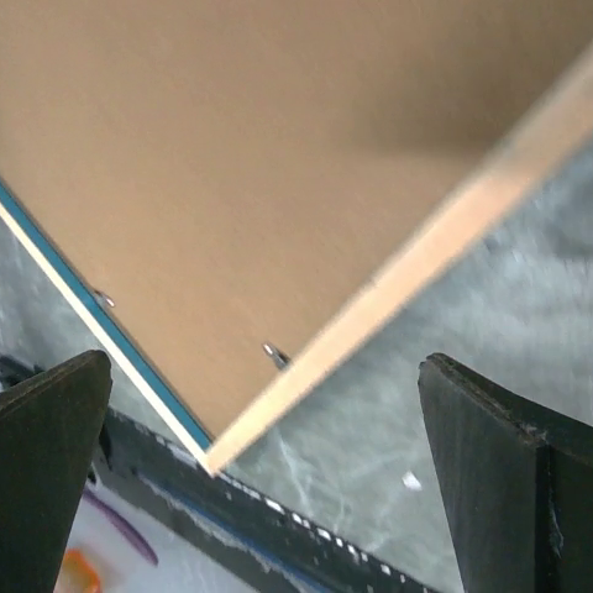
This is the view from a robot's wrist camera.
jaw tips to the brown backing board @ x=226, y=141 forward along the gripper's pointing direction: 0.114 meters.
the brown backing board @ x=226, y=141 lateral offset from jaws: Left 0.020 meters.
